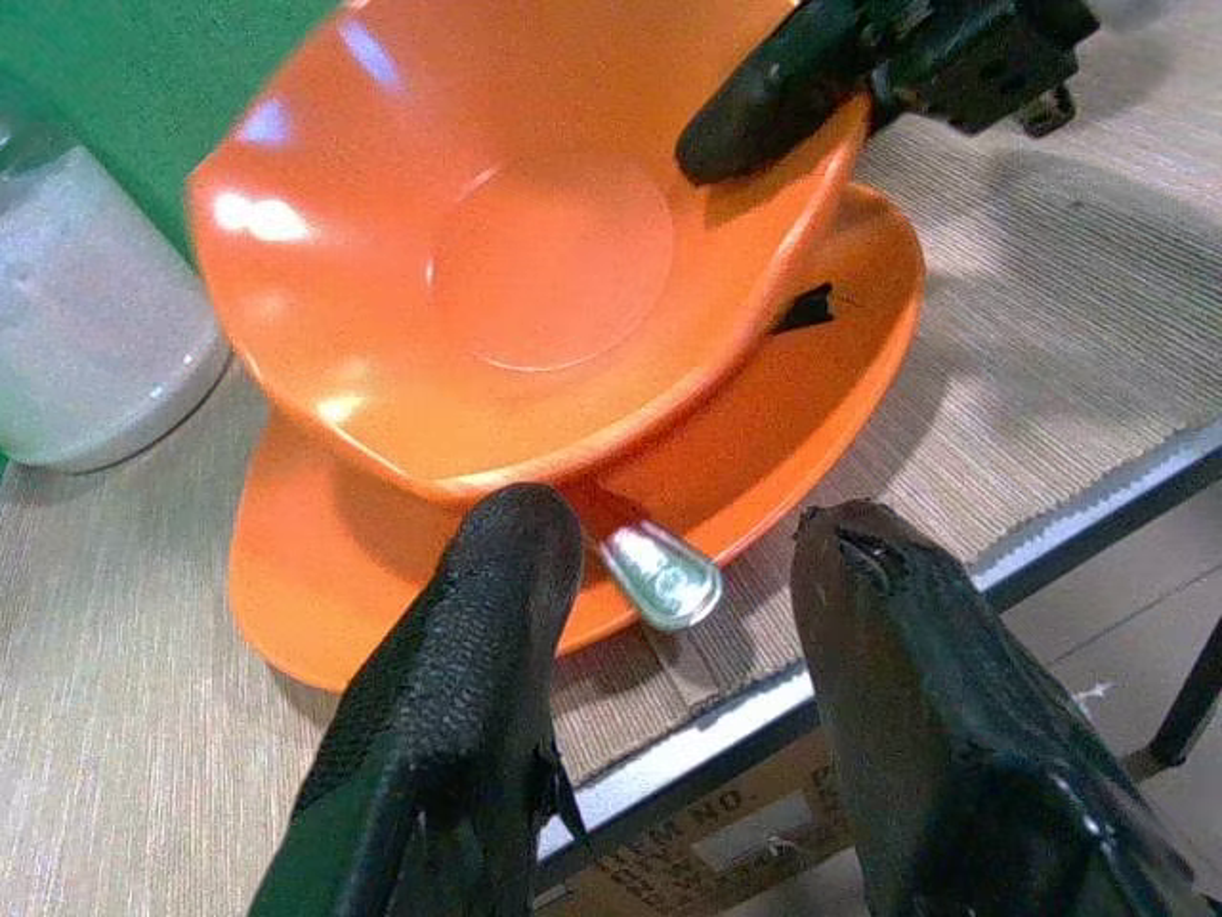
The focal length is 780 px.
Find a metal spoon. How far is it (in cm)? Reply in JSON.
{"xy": [659, 574], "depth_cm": 17.8}
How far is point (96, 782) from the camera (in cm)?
21.9
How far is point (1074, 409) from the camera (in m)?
0.19
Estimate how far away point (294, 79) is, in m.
0.25
